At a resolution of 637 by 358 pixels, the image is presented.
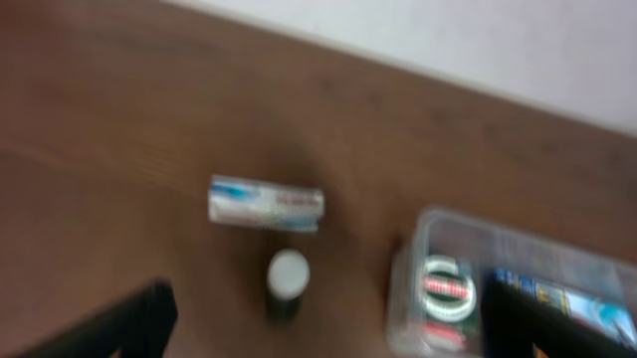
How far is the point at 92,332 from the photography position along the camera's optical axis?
0.207 ft

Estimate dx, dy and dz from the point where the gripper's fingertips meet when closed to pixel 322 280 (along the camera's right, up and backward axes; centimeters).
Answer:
(0.3, -7.8, -26.4)

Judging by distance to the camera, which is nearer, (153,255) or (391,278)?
(153,255)

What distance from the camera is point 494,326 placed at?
3.41 inches

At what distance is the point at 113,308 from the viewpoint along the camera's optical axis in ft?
0.238

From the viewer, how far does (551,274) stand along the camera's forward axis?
0.369 m

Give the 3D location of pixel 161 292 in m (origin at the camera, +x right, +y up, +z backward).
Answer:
(-0.043, -0.031, -0.087)

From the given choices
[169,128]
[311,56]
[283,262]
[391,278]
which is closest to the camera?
[283,262]

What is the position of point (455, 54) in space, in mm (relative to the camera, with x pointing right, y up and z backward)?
(230, 216, -551)

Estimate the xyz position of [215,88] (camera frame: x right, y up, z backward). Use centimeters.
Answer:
(-15.6, 13.6, -47.6)

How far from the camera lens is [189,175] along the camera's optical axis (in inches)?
15.51

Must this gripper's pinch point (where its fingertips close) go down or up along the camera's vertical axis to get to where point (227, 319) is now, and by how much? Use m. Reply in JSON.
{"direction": "down", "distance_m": 0.105}

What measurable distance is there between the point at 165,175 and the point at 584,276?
0.495 metres

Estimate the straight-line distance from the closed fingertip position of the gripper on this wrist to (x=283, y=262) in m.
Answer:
0.157

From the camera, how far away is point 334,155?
1.490ft

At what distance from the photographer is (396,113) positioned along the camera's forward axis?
20.58 inches

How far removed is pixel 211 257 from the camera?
1.145ft

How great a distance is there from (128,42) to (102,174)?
238mm

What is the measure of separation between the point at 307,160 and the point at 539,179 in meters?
0.376

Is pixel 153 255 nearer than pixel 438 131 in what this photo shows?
Yes

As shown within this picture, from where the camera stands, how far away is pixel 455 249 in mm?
372

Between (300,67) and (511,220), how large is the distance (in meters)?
0.399

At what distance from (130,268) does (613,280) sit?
20.38 inches

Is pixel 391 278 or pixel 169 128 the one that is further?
pixel 169 128

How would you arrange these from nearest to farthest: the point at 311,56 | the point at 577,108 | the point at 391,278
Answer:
1. the point at 391,278
2. the point at 311,56
3. the point at 577,108

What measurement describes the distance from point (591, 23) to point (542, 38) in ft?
0.195

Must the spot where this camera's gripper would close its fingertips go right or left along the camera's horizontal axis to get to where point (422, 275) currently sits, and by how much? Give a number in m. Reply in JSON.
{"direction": "right", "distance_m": 0.095}
